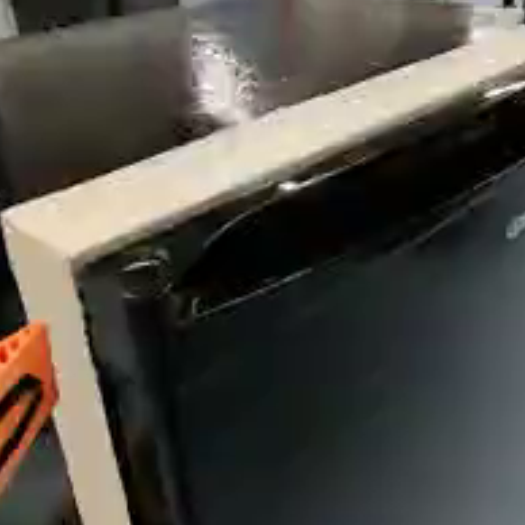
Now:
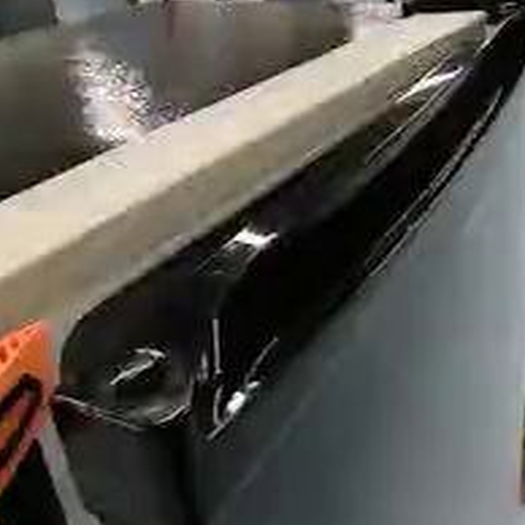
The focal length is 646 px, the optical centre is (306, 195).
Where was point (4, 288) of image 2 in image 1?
[141, 236]
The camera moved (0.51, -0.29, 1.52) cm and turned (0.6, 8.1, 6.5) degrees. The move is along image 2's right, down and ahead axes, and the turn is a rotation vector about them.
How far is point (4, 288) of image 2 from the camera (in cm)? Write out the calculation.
In image 1: (141, 236)
Lens distortion: small
Corrected for the turn = (141, 236) rotated by (-0.6, -8.1, -6.5) degrees = (46, 270)
Shift in x = 46 - 4 = 42 px
Pixels from centre = 46 - 306 = -260 px
Depth = (focal length * move right - pixels from centre * move ahead) / shift = (646 * 0.51 - (-260) * 1.52) / 42 = (329.46 - (-395.2)) / 42 = 724.66 / 42 = 17.3 cm
